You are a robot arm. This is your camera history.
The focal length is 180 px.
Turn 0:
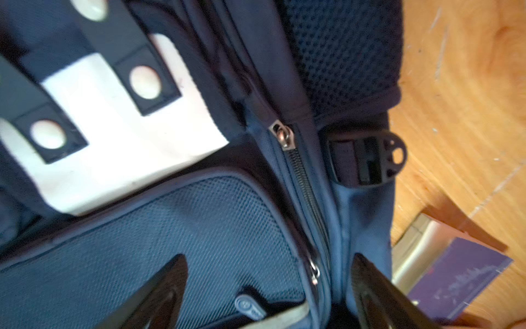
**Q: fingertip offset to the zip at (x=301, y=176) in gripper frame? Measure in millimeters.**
22 millimetres to the right / 31 millimetres up / 30 millimetres forward.

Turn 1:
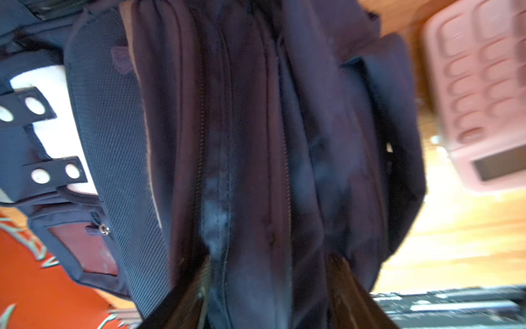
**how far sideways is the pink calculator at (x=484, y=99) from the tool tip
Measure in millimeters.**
172 millimetres to the right.

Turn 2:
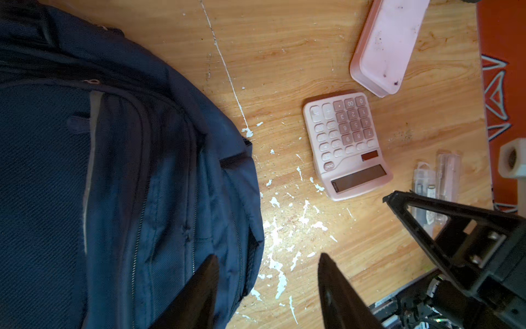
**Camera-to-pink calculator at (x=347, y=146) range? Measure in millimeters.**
295 millimetres.

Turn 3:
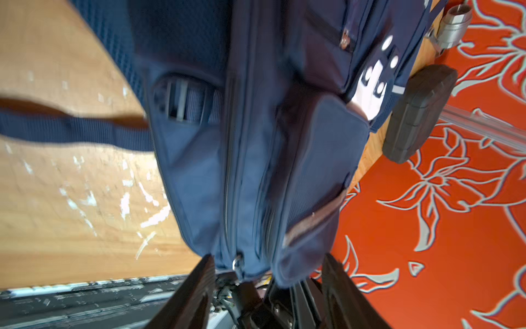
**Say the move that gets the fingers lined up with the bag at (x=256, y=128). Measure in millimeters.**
5 millimetres to the left / 47 millimetres up.

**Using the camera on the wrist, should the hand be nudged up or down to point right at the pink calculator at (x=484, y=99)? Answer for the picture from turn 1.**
Up.

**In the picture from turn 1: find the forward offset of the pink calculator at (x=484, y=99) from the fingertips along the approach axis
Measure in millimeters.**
84 millimetres.

